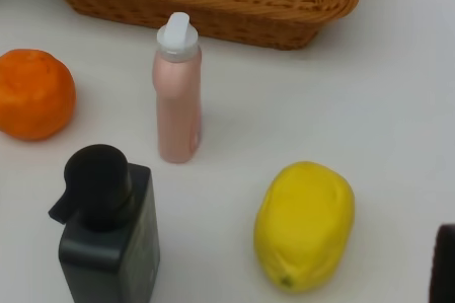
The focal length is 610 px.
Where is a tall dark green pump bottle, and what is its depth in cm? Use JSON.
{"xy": [111, 261], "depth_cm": 30.4}
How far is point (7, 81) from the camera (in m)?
0.456
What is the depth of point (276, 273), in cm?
37.5
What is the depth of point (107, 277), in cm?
31.1
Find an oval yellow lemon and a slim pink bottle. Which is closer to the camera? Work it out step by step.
Oval yellow lemon: at (305, 226), depth: about 37.0 cm
Slim pink bottle: at (178, 105), depth: about 42.1 cm
Depths: 37.0 < 42.1
Closer: oval yellow lemon
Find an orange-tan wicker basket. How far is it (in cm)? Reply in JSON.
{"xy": [299, 23], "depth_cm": 50.3}
